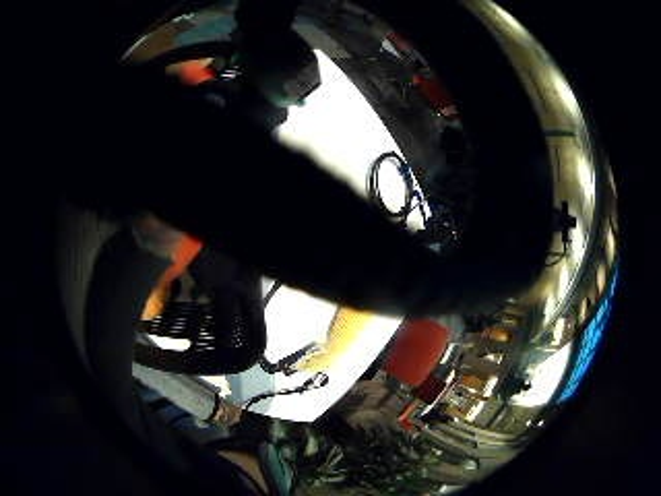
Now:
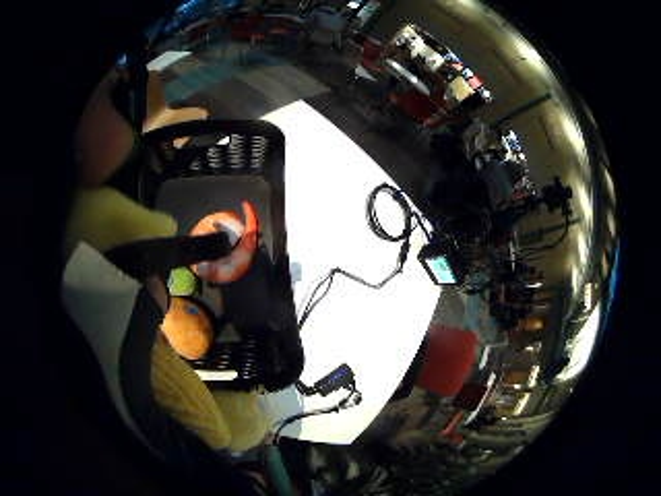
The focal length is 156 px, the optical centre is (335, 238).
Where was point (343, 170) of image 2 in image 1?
[352, 125]
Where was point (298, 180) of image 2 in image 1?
[297, 123]
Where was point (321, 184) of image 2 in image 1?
[323, 134]
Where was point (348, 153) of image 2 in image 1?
[359, 110]
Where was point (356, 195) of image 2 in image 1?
[360, 155]
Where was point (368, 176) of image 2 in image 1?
[377, 144]
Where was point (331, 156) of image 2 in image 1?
[341, 107]
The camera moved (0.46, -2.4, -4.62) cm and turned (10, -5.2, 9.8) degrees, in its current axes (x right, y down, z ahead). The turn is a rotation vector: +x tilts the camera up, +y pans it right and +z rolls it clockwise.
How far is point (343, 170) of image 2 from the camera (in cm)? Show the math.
In image 1: (352, 125)
Lens distortion: too large to triangulate
Depth by eye ≈ 37.3 cm
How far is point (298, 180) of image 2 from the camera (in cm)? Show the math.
In image 1: (297, 123)
Lens distortion: too large to triangulate
Depth by eye ≈ 31.6 cm
